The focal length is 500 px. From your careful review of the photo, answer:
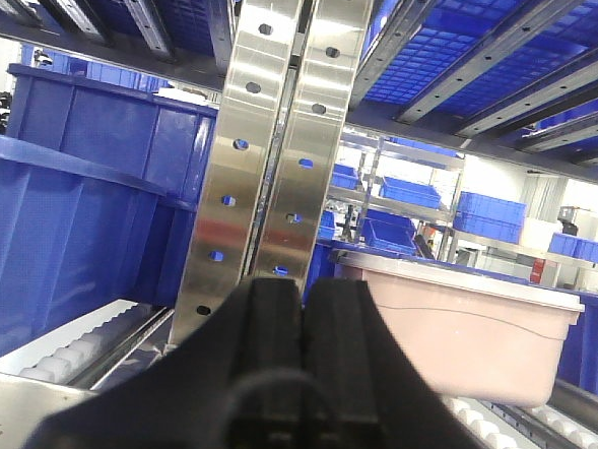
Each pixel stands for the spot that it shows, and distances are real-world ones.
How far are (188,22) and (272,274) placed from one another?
0.635 m

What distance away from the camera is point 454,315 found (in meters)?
0.597

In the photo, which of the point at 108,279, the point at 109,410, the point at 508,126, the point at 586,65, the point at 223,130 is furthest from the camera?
the point at 508,126

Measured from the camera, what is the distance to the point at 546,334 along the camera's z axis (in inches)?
24.09

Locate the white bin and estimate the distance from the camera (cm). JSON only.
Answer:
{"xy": [467, 325], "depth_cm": 59.8}

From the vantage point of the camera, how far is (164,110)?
0.787 m

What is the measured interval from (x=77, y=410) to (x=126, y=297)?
669mm

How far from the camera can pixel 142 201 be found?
0.649 m

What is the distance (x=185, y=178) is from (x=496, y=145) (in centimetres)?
78.9

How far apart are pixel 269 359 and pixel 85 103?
2.657 feet

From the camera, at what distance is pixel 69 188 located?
42.4 cm

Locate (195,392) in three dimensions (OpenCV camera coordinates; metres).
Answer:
(-0.014, 0.023, 0.068)

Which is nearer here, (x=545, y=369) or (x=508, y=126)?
(x=545, y=369)

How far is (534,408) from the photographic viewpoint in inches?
24.38

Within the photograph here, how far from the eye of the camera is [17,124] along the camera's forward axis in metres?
0.797

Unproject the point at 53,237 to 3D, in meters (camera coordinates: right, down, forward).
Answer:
(-0.203, 0.010, 0.414)

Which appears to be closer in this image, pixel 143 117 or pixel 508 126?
pixel 143 117

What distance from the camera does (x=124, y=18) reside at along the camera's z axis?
3.104ft
